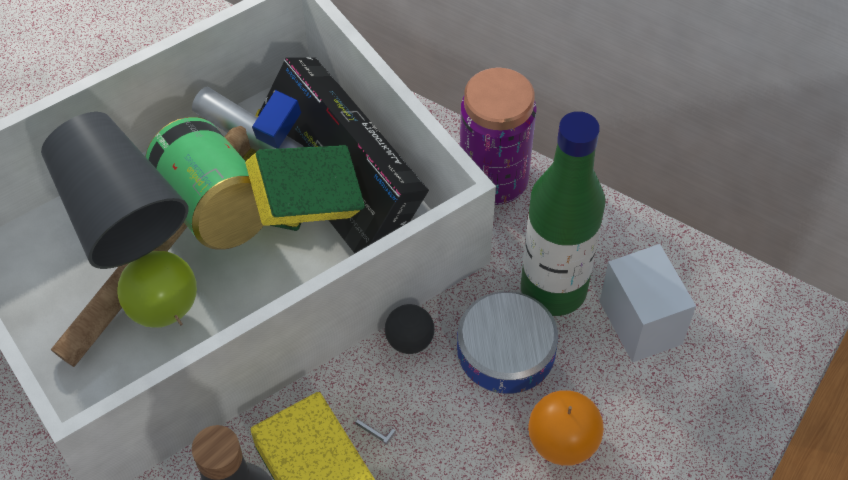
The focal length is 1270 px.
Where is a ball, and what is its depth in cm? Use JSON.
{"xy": [409, 329], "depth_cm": 106.9}
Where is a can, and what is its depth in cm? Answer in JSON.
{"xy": [207, 181], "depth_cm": 106.1}
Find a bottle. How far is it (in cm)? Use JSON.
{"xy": [565, 220], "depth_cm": 100.0}
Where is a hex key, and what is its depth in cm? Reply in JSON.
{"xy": [376, 433], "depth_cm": 105.6}
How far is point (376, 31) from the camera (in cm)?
173.3
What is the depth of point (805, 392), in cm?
108.0
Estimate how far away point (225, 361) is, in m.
0.992
